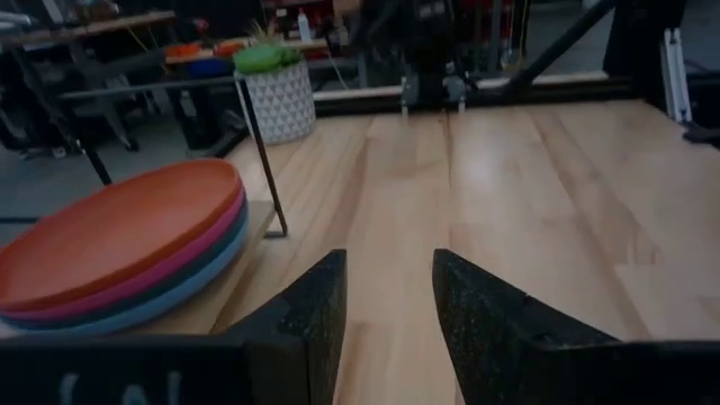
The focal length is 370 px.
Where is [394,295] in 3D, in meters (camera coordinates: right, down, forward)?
(0.028, 0.080, 0.324)

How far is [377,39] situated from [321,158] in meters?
0.213

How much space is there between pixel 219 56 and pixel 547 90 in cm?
256.4

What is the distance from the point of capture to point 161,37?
136.52 inches

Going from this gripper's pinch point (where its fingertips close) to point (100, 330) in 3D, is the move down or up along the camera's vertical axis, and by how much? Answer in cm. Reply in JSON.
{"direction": "down", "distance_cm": 6.2}

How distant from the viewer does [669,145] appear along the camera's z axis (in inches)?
19.02

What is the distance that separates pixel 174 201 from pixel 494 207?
0.337m

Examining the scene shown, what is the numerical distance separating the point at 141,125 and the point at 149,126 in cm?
15.2

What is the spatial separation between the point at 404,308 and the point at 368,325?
0.113ft

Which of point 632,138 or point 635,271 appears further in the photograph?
point 632,138

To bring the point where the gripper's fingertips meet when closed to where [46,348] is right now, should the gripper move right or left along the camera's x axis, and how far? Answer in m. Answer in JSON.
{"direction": "left", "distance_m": 0.041}

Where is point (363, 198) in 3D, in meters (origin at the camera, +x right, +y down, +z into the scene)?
(0.002, -0.009, 0.470)

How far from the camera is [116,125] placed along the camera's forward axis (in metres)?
3.461

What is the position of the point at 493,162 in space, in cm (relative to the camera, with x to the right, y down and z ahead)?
(18.2, -6.0, 50.6)

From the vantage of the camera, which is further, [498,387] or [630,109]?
[630,109]

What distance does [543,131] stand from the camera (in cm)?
57.0

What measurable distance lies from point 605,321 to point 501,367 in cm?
26.8

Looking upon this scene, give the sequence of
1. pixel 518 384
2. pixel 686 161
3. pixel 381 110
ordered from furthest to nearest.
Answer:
pixel 381 110, pixel 686 161, pixel 518 384

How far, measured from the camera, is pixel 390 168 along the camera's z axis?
0.530 m

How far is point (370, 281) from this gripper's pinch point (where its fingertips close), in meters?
0.238

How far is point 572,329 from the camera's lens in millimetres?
61

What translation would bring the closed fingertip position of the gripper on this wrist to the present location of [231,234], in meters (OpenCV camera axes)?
(-0.116, 0.004, 0.184)

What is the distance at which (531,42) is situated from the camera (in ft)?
10.951

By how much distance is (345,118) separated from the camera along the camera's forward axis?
0.739 metres

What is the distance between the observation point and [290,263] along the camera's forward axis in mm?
379

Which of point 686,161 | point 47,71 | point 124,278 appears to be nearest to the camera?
point 124,278

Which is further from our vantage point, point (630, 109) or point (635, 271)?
point (630, 109)
